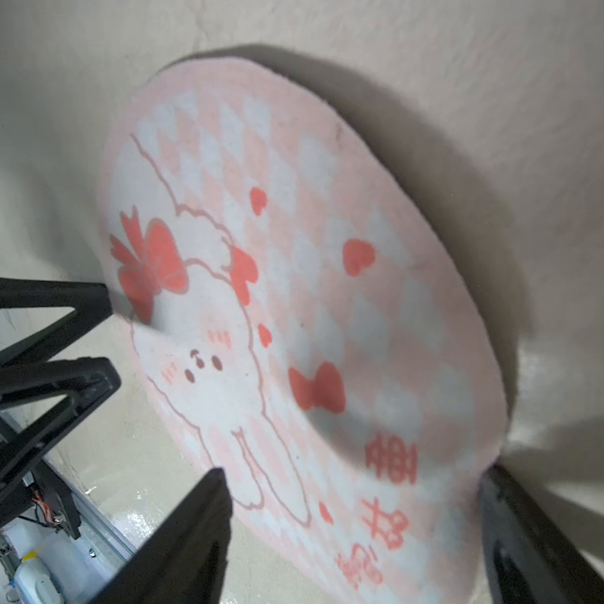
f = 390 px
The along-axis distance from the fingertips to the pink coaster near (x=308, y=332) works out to 0.9 in.
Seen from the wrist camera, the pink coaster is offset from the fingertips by 0.5 in to the left.
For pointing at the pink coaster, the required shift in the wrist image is up.
